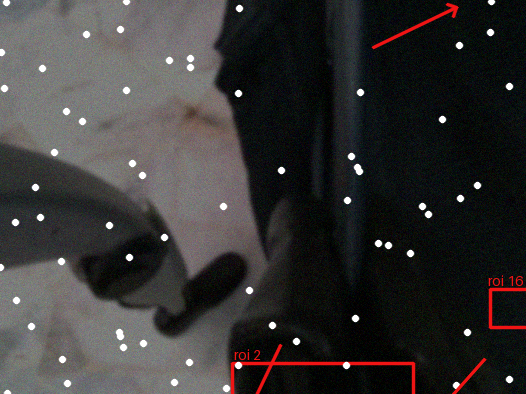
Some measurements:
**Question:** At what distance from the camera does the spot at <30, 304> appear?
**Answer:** around 0.806 metres

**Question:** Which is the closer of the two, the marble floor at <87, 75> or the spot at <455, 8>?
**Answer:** the spot at <455, 8>

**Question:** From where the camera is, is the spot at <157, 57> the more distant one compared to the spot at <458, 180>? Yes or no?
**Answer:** yes

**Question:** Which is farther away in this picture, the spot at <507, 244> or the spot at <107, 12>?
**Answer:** the spot at <107, 12>

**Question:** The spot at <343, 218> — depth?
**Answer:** around 0.068 metres

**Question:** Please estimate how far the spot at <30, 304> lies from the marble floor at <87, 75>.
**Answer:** around 0.536 metres

